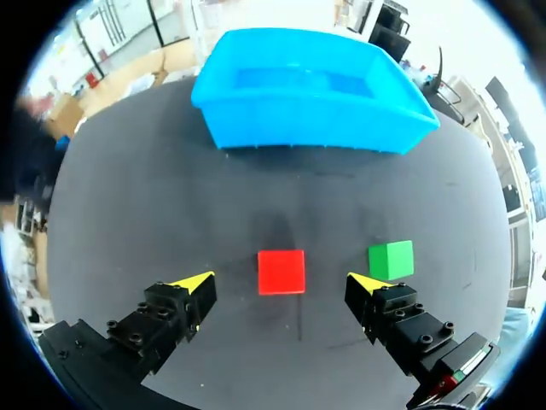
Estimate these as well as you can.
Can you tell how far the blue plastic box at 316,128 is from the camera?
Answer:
144 mm
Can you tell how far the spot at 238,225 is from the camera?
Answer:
146 mm
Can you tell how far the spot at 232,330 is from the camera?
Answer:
121 mm
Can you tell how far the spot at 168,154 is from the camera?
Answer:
162 mm
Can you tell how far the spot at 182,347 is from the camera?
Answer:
111 mm
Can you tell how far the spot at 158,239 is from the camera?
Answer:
138 mm
